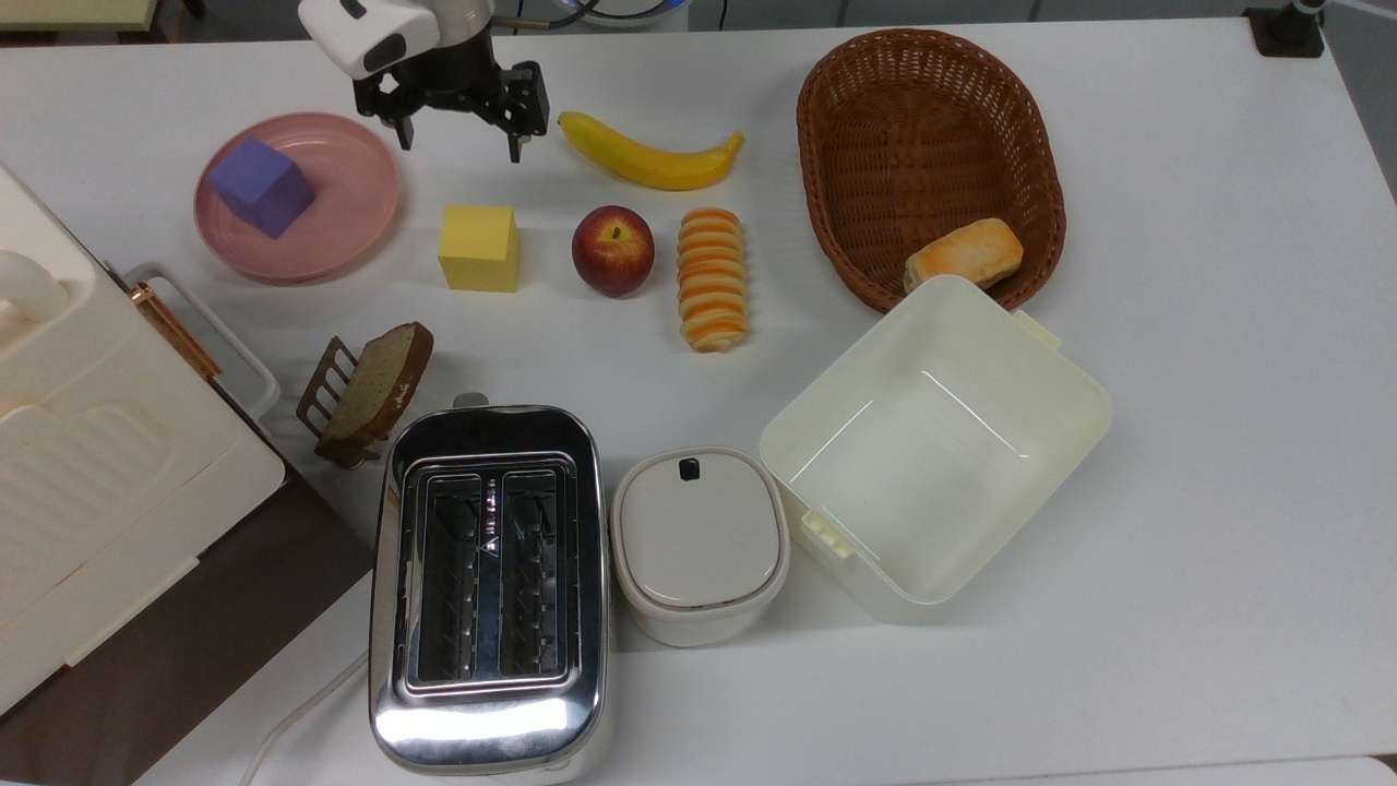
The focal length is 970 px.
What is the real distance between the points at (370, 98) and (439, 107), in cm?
5.4
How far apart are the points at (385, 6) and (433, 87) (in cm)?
8.8
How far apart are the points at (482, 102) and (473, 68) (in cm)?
5.3
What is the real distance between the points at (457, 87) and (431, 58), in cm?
3.6
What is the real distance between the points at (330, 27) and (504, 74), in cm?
14.9
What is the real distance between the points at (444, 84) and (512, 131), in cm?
9.2
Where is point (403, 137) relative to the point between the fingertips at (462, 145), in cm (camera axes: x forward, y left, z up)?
-2.5, 4.3, 0.1
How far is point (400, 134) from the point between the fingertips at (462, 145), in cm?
5.3
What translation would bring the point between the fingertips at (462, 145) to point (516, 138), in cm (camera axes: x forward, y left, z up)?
-2.6, -5.2, 0.0
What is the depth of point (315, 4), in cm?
64.2
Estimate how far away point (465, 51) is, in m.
0.695
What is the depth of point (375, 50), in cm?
64.2
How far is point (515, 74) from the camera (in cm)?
75.4
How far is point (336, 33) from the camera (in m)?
0.635
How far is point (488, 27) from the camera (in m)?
0.710
